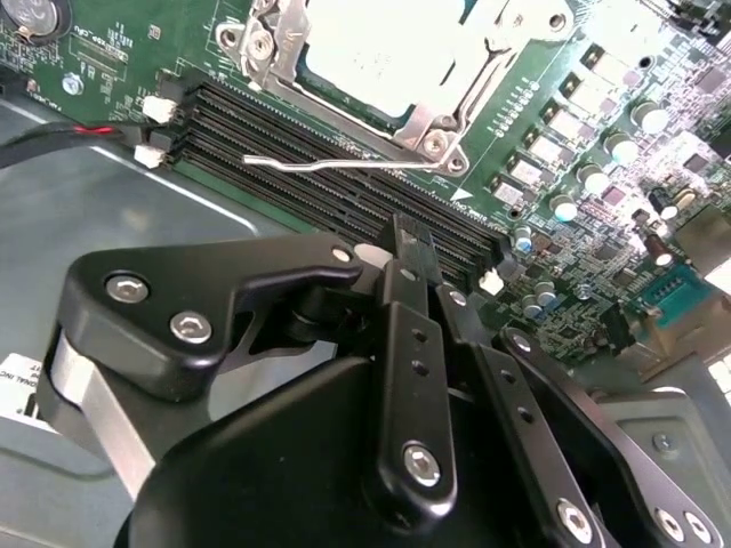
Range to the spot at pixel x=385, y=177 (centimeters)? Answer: I'd estimate 17.7 cm.
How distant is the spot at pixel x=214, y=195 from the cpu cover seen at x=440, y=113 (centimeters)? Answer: Straight line: 10.1 cm.
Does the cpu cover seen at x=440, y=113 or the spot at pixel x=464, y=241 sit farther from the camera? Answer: The spot at pixel x=464, y=241 is more distant.
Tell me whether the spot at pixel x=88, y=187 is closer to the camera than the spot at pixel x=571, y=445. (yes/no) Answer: no
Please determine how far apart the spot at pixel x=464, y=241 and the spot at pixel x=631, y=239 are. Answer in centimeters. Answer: Roughly 6.7 cm in a straight line.
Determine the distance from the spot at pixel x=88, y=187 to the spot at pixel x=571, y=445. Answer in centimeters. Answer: 17.9 cm
